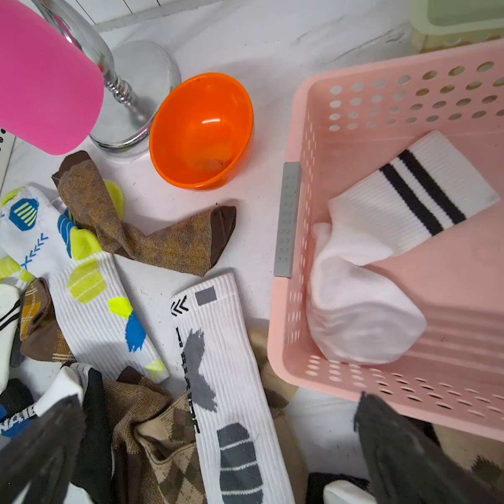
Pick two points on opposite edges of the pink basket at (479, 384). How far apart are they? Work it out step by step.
Physical span ≈ 21.4 cm
Opposite edges: (449, 49), (449, 427)
Span in pixels = 427 − 49 = 378 px
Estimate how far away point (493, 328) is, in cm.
21.4
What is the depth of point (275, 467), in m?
0.216
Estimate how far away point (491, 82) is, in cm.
19.2
